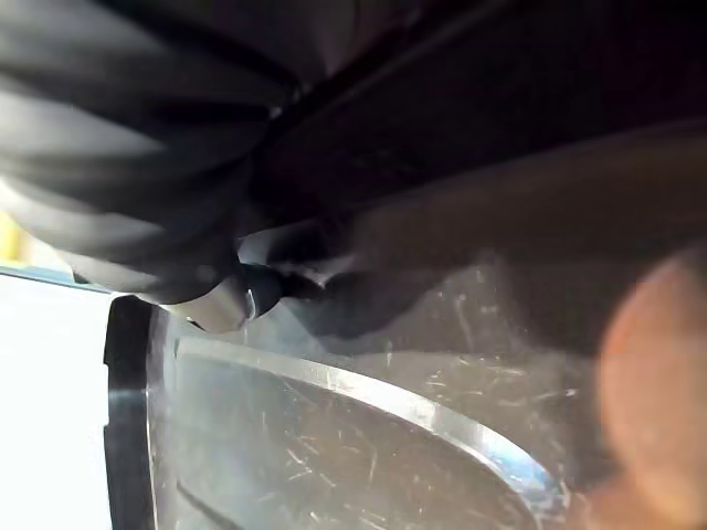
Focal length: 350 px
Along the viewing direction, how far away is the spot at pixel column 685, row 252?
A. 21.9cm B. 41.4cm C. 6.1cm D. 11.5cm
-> C.
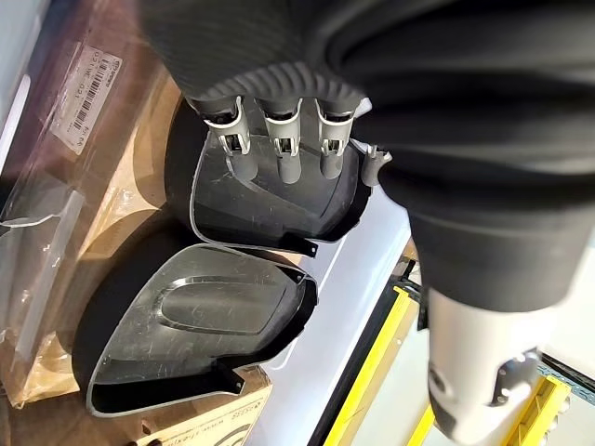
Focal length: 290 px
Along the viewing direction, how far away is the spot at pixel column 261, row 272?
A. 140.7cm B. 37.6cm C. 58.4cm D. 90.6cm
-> B.
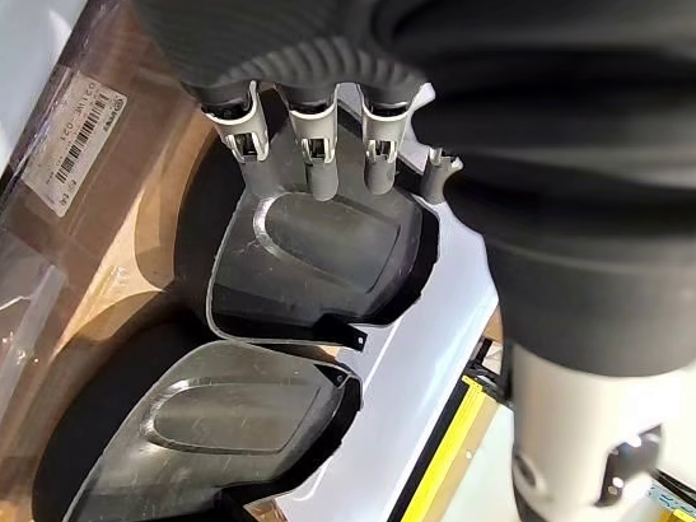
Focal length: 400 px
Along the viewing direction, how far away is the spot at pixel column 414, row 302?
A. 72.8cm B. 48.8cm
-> B.
